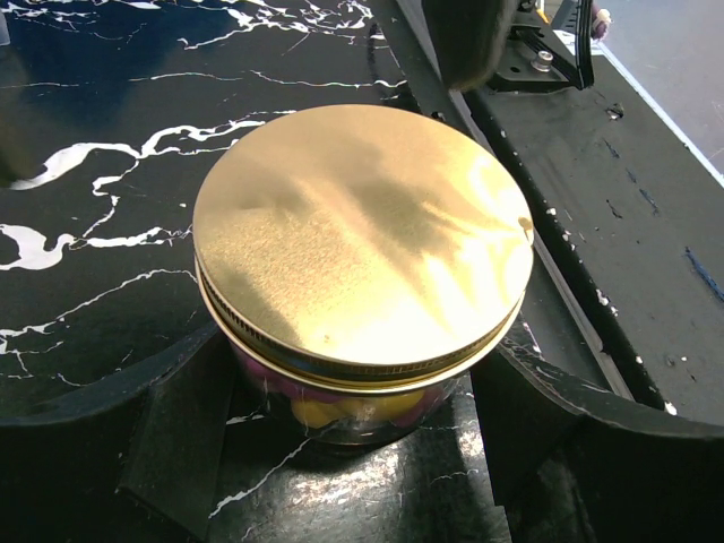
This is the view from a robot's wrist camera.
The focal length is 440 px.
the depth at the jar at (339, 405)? 4.0 in
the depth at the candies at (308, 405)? 4.1 in
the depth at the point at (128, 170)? 7.3 in
